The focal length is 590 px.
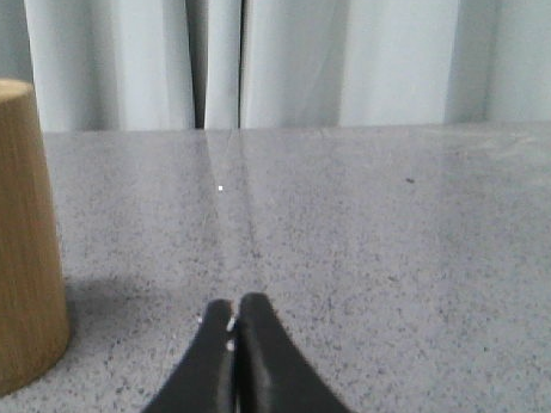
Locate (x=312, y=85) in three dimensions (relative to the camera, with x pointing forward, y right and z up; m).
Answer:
(0.692, 0.044, 0.143)

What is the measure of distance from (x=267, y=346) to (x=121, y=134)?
620 mm

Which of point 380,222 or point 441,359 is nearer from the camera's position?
point 441,359

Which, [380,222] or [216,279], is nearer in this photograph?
[216,279]

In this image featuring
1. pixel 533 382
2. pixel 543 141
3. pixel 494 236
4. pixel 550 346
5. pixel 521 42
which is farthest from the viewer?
pixel 521 42

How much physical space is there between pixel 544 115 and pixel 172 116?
426 mm

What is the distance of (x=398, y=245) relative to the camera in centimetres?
39.4

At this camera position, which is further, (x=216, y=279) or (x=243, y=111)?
(x=243, y=111)

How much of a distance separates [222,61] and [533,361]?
1.567ft

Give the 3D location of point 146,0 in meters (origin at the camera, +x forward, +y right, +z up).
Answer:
(0.636, -0.143, 0.228)

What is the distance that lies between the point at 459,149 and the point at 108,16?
1.348 ft

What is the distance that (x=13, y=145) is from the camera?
0.235 meters

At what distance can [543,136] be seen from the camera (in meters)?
0.628

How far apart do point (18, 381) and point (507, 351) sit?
0.739ft

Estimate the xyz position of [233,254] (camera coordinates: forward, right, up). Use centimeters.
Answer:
(38.5, -2.7, -3.2)

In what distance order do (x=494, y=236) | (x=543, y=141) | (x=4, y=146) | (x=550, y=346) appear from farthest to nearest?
(x=543, y=141) > (x=494, y=236) > (x=550, y=346) > (x=4, y=146)

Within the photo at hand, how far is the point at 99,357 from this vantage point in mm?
284

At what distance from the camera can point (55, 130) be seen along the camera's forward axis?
69.4cm

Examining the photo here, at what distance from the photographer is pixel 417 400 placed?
0.259 m

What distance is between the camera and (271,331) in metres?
0.097

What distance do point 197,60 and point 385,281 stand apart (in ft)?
1.387

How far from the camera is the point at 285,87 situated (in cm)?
67.6

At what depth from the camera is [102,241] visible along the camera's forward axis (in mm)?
406
